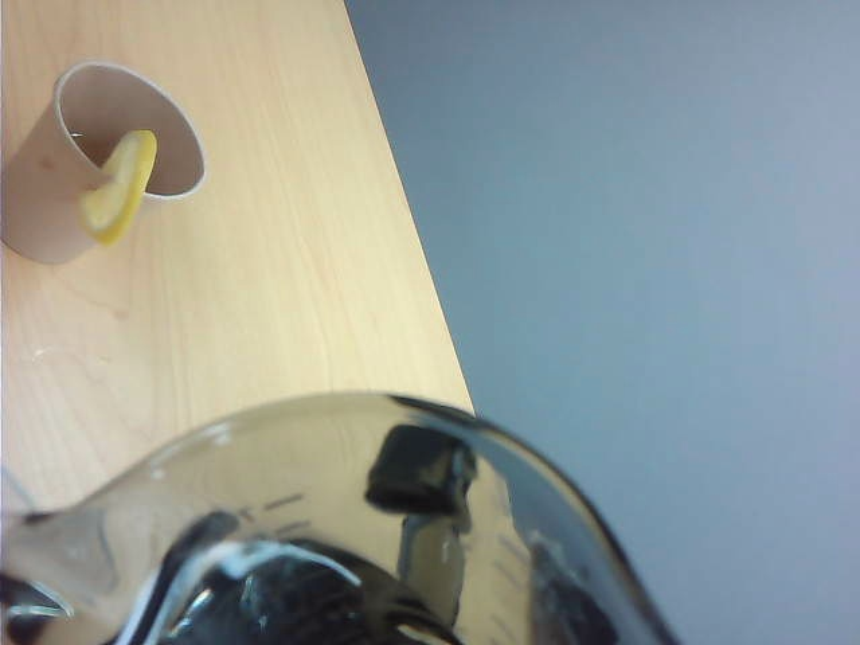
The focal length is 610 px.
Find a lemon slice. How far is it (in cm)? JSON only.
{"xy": [109, 207], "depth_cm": 26.0}
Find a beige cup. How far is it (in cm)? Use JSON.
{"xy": [102, 101], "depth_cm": 30.7}
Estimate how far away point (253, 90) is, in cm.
55.2
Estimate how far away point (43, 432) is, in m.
0.296
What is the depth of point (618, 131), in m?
0.600
